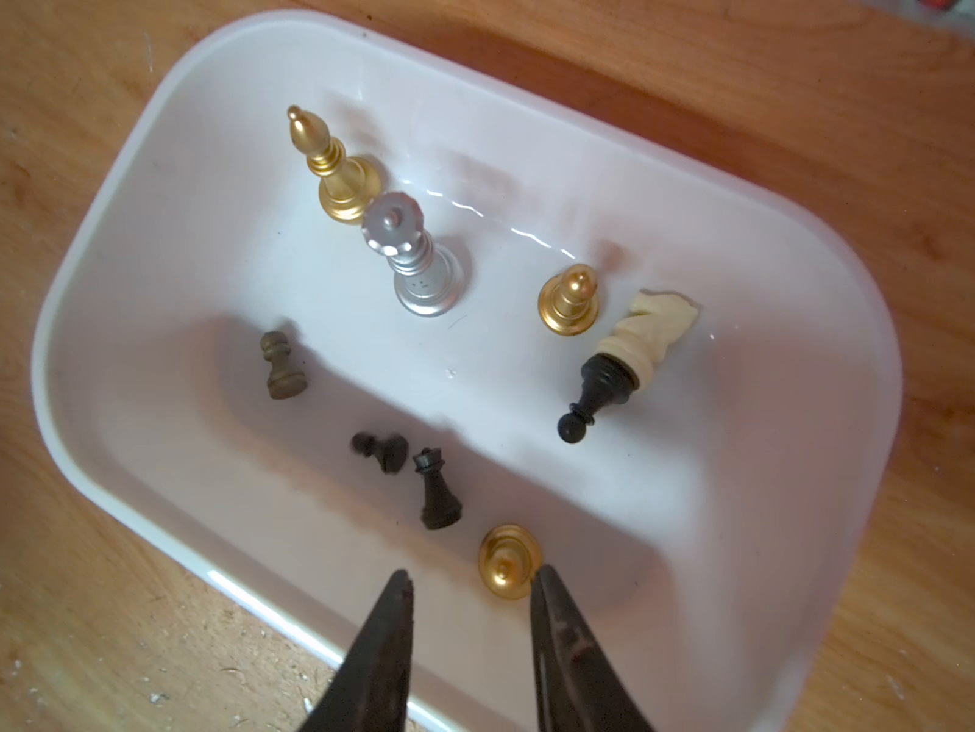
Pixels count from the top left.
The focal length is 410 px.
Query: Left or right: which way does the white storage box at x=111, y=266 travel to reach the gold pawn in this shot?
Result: right
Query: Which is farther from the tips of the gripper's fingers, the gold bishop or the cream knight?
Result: the gold bishop
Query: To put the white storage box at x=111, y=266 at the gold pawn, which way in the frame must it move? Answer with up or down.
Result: down
